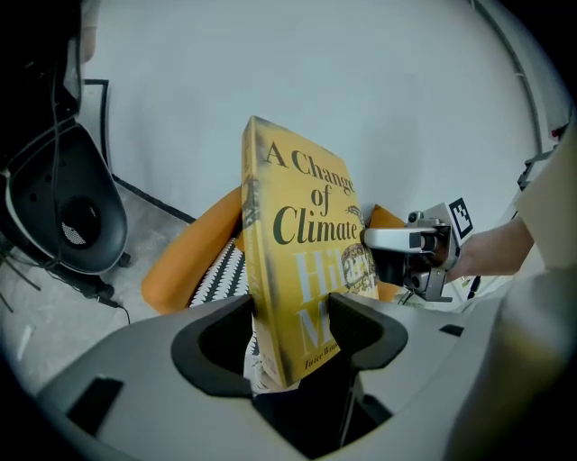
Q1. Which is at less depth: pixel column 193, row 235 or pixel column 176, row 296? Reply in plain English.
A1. Pixel column 176, row 296, by the look of it.

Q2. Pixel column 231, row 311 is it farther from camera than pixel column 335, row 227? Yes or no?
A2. No.

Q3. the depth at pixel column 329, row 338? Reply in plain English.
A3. Depth: 0.109 m.

